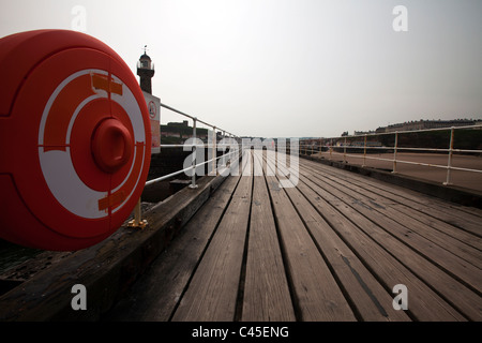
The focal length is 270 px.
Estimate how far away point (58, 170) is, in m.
1.517
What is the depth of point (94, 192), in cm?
170.9
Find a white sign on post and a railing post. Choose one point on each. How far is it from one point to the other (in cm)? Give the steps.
White sign on post: pixel (154, 120), depth ≈ 258.6 cm
Railing post: pixel (194, 157), depth ≈ 392.7 cm
Gap in the image plane ≈ 31.7 cm
Depth gap = 392.7 - 258.6 = 134.1 cm
Total distance = √(gap in the image plane² + depth gap²) = √(31.7² + 134.1²) = 137.8 cm
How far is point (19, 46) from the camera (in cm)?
140.3
